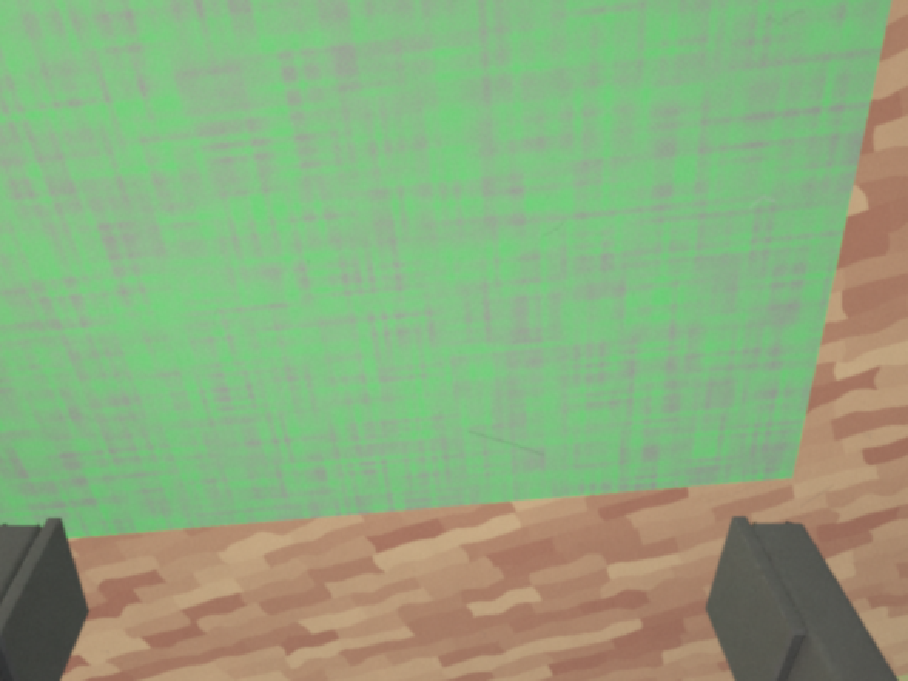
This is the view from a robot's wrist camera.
What left/right and up/down correction puts the spot at x=617, y=39 dead ahead of the jaws?
[A] left by 2.1 inches / down by 2.5 inches
[B] left by 2.1 inches / up by 2.5 inches
[C] right by 2.1 inches / down by 2.5 inches
[D] right by 2.1 inches / up by 2.5 inches
D
What left/right and up/down correction puts the spot at x=771, y=93 dead ahead of the jaws?
[A] left by 3.7 inches / up by 2.0 inches
[B] right by 3.7 inches / up by 2.0 inches
[C] left by 3.7 inches / down by 2.0 inches
[D] right by 3.7 inches / down by 2.0 inches
B
What left/right and up/down correction puts the spot at x=851, y=107 dead ahead of the jaws?
[A] right by 4.5 inches / up by 1.8 inches
[B] right by 4.5 inches / down by 1.8 inches
[C] left by 4.5 inches / down by 1.8 inches
[D] left by 4.5 inches / up by 1.8 inches
A
How far back from the lens is the spot at x=617, y=39?
[A] 3.4 inches
[B] 7.4 inches
B
fingertips to the spot at x=851, y=107, forward component along the gripper's pointing direction only?
[A] 4.2 inches
[B] 2.0 inches
A
